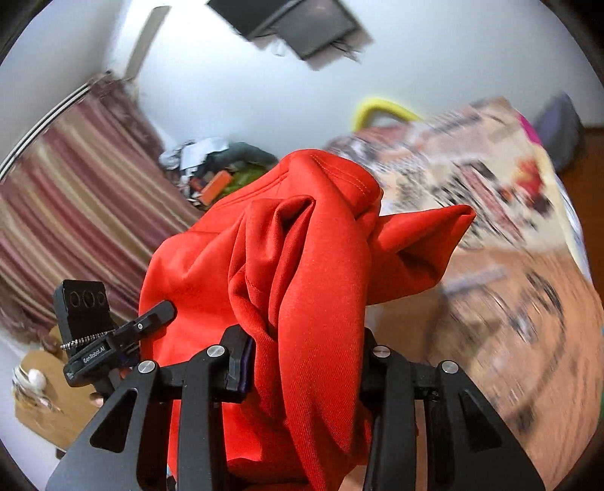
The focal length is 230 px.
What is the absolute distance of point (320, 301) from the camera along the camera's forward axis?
0.292ft

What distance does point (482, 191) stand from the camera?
1.173ft

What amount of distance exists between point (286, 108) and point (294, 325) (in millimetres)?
1514

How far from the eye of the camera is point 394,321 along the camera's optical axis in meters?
0.31

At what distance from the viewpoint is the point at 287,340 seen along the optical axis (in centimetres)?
8.6

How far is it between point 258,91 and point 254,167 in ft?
1.85

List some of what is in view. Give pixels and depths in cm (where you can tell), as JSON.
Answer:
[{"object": "busy patterned sheet", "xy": [490, 211], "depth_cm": 32.0}, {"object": "striped curtain", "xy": [76, 196]}]

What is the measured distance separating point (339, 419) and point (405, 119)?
139.7 cm

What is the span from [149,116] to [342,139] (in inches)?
76.12

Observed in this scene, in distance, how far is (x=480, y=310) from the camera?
0.21 m

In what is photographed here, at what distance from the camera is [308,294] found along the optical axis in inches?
3.58

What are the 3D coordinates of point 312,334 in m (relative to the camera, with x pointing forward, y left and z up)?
(0.084, -0.007, -0.032)

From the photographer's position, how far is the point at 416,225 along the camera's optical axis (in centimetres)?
11.4

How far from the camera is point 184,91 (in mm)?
1307

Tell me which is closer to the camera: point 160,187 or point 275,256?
point 275,256

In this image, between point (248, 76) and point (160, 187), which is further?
point (160, 187)

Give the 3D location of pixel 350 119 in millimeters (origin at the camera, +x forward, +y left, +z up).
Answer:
(1218, -341, 787)

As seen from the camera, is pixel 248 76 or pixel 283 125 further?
pixel 283 125
